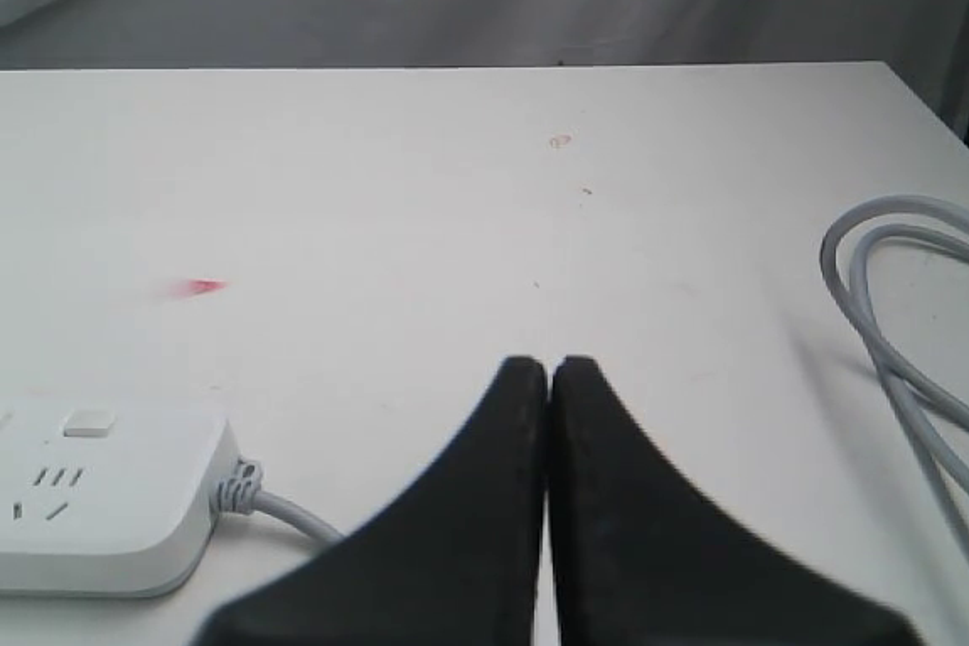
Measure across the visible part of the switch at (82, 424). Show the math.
True size ≈ 1.8 cm
Edges: (64, 424), (112, 424)
Apparent size = 112 − 64 = 48 px
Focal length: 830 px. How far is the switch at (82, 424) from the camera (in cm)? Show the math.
Depth = focal length × true size ÷ apparent size = 830 × 1.8 ÷ 48 = 31.1 cm
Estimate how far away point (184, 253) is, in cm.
45.7
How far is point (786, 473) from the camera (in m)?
0.336
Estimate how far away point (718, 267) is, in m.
0.451
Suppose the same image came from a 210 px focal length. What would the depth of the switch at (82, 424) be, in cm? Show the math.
Depth = focal length × true size ÷ apparent size = 210 × 1.8 ÷ 48 = 7.9 cm
